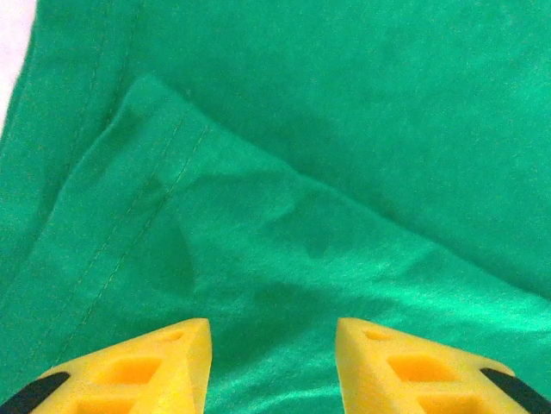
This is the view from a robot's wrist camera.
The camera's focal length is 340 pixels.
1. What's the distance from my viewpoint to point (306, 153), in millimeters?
around 94 millimeters
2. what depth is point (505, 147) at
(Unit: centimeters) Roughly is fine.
around 10 centimeters
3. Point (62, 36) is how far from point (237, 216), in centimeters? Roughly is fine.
around 6 centimeters
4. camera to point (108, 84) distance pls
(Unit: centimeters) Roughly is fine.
around 8 centimeters
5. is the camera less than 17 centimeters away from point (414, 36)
yes
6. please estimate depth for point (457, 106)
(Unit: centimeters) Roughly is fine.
around 10 centimeters
